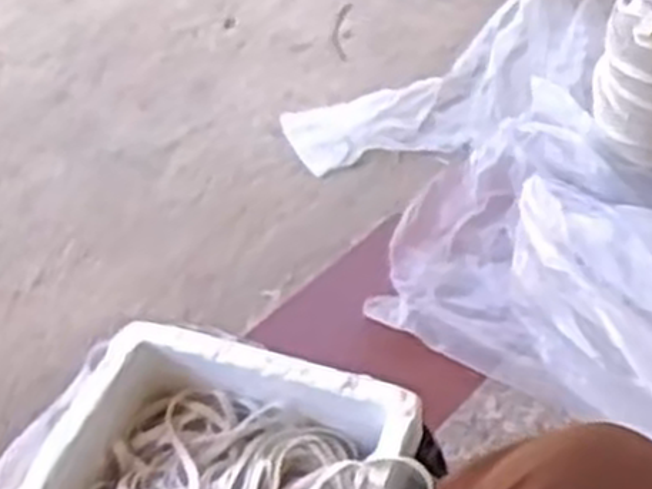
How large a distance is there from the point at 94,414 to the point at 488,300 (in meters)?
0.387

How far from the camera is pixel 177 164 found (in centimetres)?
133.3

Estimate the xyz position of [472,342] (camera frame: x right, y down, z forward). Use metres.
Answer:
(0.148, 0.098, 1.069)

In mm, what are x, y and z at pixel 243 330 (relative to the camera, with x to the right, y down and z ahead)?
(-75, 83, 1135)

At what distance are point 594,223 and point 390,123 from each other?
0.351 meters

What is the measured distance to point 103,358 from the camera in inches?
36.46

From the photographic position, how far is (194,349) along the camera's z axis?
93.1 cm

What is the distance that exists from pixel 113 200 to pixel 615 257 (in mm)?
608

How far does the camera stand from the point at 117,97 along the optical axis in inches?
56.56

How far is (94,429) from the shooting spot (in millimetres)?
915

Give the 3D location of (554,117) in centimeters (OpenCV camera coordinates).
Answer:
(26.3, -14.7, 120.6)

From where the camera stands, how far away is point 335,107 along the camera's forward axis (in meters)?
1.361

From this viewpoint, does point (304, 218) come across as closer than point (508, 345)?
No

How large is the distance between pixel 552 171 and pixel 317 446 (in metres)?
0.423

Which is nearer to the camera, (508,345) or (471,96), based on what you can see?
(508,345)

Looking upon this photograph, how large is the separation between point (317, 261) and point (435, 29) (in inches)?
18.09

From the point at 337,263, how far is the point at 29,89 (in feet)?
1.743

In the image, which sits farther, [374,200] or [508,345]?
[374,200]

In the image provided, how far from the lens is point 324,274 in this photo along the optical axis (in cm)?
117.7

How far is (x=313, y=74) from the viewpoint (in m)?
1.420

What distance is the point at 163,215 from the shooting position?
4.228ft
